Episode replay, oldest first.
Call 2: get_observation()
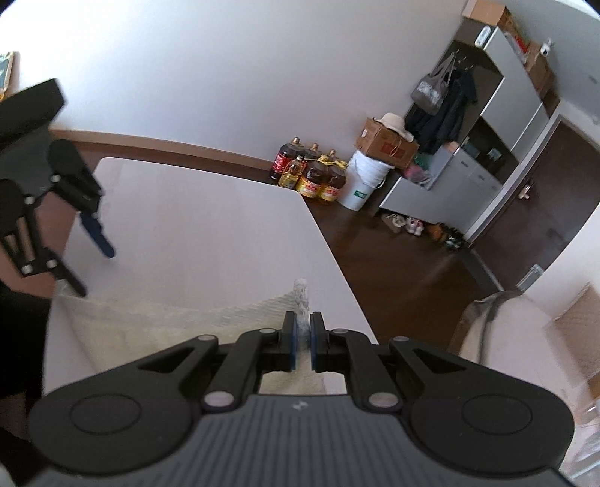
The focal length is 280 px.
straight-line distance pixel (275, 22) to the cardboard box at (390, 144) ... 1.2 m
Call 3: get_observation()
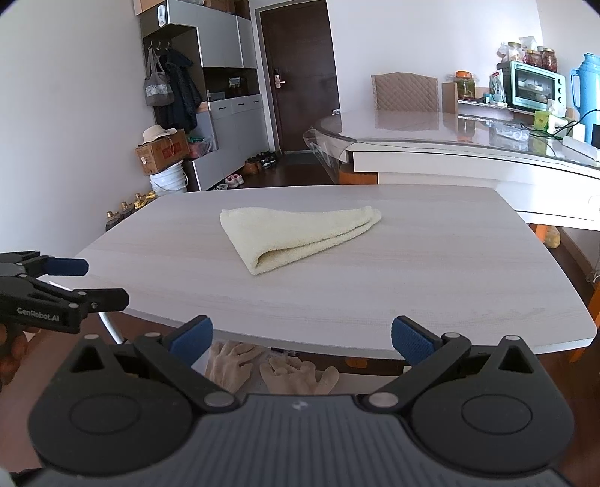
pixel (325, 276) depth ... 0.3 m
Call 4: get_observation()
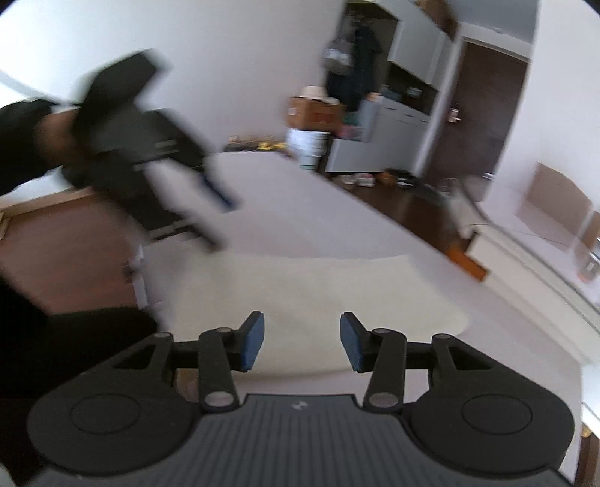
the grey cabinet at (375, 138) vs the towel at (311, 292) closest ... the towel
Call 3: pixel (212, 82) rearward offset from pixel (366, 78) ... 1.0 m
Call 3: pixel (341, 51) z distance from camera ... 1.6 m
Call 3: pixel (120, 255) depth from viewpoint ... 0.4 m
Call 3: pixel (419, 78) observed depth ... 1.4 m
